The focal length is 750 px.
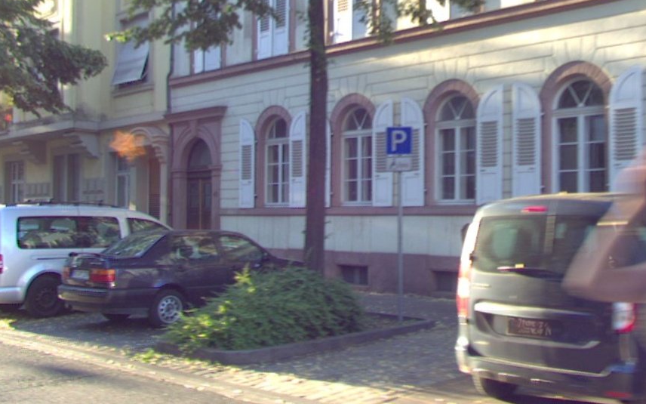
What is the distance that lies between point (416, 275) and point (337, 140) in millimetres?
3688

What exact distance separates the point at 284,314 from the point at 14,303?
553 cm

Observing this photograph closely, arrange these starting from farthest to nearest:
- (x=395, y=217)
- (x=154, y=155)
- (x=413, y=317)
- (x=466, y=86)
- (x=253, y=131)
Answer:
(x=154, y=155), (x=253, y=131), (x=395, y=217), (x=466, y=86), (x=413, y=317)

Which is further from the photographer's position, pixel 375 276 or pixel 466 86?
pixel 375 276

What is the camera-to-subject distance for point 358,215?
16.0 m

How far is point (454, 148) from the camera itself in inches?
572

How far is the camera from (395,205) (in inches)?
605

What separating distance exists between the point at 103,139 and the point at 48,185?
12.5 feet

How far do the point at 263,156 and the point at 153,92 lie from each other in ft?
17.3

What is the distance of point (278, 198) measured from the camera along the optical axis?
19187mm

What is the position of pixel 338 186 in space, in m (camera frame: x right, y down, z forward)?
(0.37, -0.32, 16.81)

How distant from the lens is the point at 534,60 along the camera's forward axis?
13106 millimetres

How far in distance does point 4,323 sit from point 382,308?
617 centimetres

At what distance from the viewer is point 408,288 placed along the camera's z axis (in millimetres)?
15049

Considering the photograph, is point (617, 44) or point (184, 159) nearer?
point (617, 44)

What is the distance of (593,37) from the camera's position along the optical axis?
1232 centimetres

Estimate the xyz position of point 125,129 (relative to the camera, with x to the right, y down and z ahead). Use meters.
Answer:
(-5.76, -2.09, 22.94)

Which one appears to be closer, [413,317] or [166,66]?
[413,317]

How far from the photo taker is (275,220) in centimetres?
1811

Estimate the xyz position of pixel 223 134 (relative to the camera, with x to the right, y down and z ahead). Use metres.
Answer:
(-2.49, -1.68, 19.61)

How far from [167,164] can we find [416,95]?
29.3 feet

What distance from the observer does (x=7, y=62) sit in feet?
58.0

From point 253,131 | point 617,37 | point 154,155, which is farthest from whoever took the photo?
point 154,155
